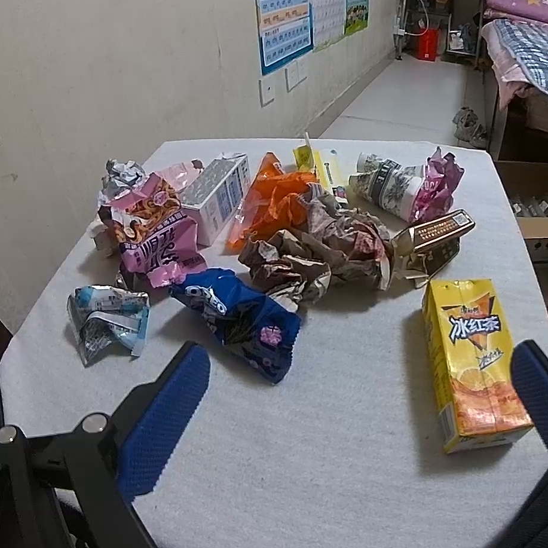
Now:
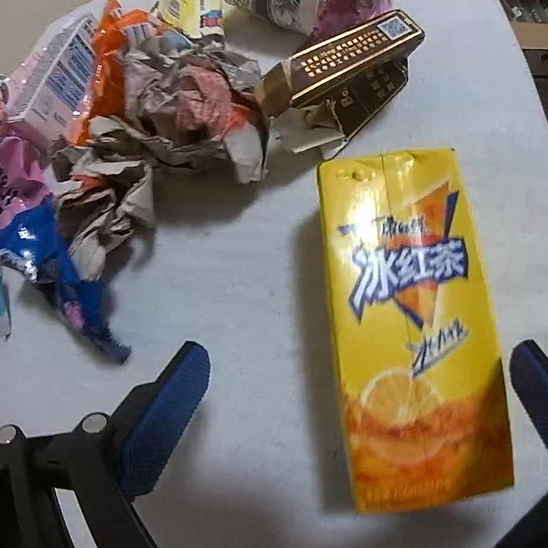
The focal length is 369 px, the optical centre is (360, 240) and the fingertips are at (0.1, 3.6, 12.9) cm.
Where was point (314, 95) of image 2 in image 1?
[424, 249]
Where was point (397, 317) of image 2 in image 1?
[470, 345]
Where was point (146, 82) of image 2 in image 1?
[327, 220]
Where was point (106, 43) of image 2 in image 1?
[279, 186]
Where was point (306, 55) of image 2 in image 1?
[420, 228]
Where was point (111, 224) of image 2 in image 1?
[300, 293]
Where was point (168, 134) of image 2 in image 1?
[345, 253]
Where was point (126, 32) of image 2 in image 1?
[309, 186]
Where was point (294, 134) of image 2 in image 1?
[402, 270]
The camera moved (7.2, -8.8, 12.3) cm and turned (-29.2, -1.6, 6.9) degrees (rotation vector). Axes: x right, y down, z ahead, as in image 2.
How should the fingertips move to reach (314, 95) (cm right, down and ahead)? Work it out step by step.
Same point in image 1: (424, 249)
Lens distortion: small
Without the rotation = (424, 249) rotated by (29.2, 1.6, -6.9) degrees = (432, 35)
Shift in x = 432 − 314 = 118 px
Pixels from centre = 432 − 360 = 72 px
Depth = (focal length × move right − pixels from centre × move ahead) ÷ shift = (369 × 7.2 − 72 × 12.3) ÷ 118 = (2656.8 − 885.6) ÷ 118 = 1771.2 ÷ 118 = 15.0 cm
Right of the camera ≈ -2.0 cm
Down from the camera ≈ -6.3 cm
From the fingertips = (right, down, depth) − fingertips = (-2.0, -6.3, 15.0) − (0.1, 3.6, 12.9) = (-2.1, -9.9, 2.1) cm
Is that point where the fingertips would close? no
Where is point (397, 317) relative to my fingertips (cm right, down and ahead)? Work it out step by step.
Same point in image 1: (470, 345)
Lens distortion: small
Without the rotation = (470, 345) rotated by (29.2, 1.6, -6.9) degrees = (482, 138)
Shift in y = 138 − 317 = -179 px
Pixels from centre = 138 − 240 = -102 px
Depth = (focal length × move down − pixels from centre × move ahead) ÷ shift = (369 × (-8.8) − (-102) × 12.3) ÷ (-179) = (-3247.2 − (-1254.6)) ÷ (-179) = -1992.6 ÷ (-179) = 11.1 cm
Right of the camera = (x − centre x) × depth ÷ focal length = (397 − 360) × 11.1 ÷ 369 = 1.1 cm
Down from the camera = (y − centre y) × depth ÷ focal length = (317 − 240) × 11.1 ÷ 369 = 2.3 cm
From the fingertips = (right, down, depth) − fingertips = (1.1, 2.3, 11.1) − (0.1, 3.6, 12.9) = (1.0, -1.3, -1.8) cm
Is that point where the fingertips would close? maybe
